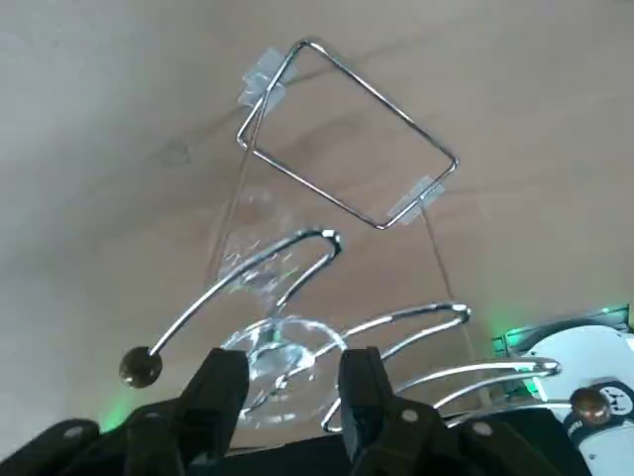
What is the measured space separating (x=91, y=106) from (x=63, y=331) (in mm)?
405

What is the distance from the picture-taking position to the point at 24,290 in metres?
0.525

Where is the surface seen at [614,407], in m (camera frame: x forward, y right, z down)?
(0.496, 0.384, 0.215)

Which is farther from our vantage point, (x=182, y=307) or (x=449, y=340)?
(x=449, y=340)

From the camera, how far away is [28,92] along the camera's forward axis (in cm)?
34.2

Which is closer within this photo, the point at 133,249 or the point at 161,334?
the point at 133,249

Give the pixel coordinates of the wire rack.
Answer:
[381,99]

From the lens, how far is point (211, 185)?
1.353ft

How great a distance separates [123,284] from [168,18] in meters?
0.351

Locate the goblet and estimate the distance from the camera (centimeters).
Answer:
(269,298), 54.3 centimeters

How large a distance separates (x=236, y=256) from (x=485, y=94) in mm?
329

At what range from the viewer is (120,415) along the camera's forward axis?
2.631 ft

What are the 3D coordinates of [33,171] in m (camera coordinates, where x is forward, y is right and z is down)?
(0.397, -0.300, -0.074)

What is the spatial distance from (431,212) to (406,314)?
182mm

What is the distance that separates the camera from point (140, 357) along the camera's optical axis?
0.614 feet

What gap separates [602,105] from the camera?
0.355m

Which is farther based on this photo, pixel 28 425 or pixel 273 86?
pixel 28 425

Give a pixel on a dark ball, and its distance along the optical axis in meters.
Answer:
(140, 368), 0.186 meters

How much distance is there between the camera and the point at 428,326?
1.943 feet

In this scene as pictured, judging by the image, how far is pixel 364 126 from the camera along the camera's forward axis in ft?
1.208
